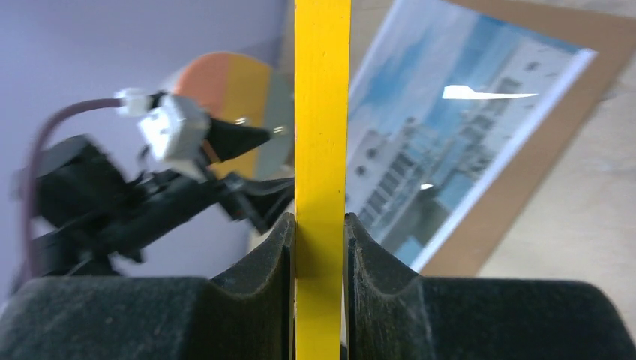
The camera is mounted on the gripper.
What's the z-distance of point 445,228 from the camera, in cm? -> 44.4 centimeters.
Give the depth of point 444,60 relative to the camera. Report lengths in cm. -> Roughly 46.0 centimeters from the viewpoint.
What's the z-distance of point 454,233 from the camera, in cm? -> Somewhere near 43.4 centimeters.
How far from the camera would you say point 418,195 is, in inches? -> About 18.7 inches from the camera.
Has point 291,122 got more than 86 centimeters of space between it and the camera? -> nope
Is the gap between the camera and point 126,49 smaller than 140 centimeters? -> yep
